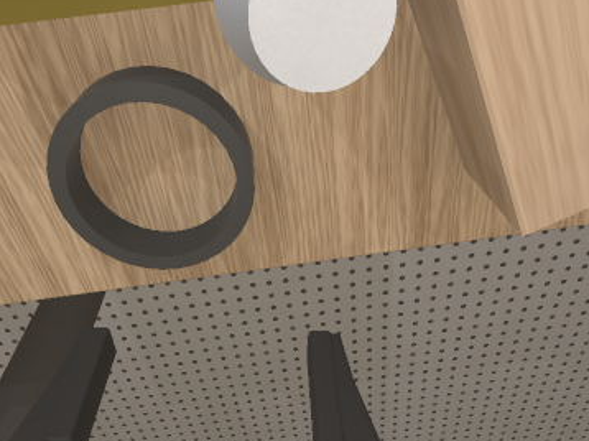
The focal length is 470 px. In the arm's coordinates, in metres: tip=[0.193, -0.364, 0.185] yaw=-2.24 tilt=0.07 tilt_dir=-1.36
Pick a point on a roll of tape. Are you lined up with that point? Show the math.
Roll of tape: pixel (119, 229)
Where the gripper would land: (221, 190)
Offset right in the picture ≈ -0.052 m
Offset up in the picture ≈ -0.016 m
Picture right, in the arm's axes = (cos(yaw), sin(yaw)) = (cos(-2.24), sin(-2.24)) = (-0.620, -0.784)
Picture up, in the arm's axes = (-sin(yaw), cos(yaw)) = (0.784, -0.620)
Move = offset right × picture right + offset up × picture up = -0.052 × (-0.620, -0.784) + (-0.016) × (0.784, -0.620) = (0.020, 0.051) m
Target = tip + move = (0.193, -0.364) + (0.020, 0.051) = (0.213, -0.313) m
Distance to move = √(0.020² + 0.051²) = 0.055 m
Lined up (within 0.02 m)? 0.055 ≥ 0.02, so no
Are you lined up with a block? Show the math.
Block: pixel (556, 78)
Where the gripper would land: (221, 190)
Offset right in the picture ≈ 0.112 m
Offset up in the picture ≈ 0.071 m
Picture right, in the arm's axes = (cos(yaw), sin(yaw)) = (cos(-2.24), sin(-2.24)) = (-0.620, -0.784)
Picture up, in the arm's axes = (-sin(yaw), cos(yaw)) = (0.784, -0.620)
Move = offset right × picture right + offset up × picture up = 0.112 × (-0.620, -0.784) + 0.071 × (0.784, -0.620) = (-0.014, -0.132) m
Target = tip + move = (0.193, -0.364) + (-0.014, -0.132) = (0.179, -0.496) m
Distance to move = √((-0.014)² + (-0.132)²) = 0.133 m
Lined up (within 0.02 m)? 0.133 ≥ 0.02, so no
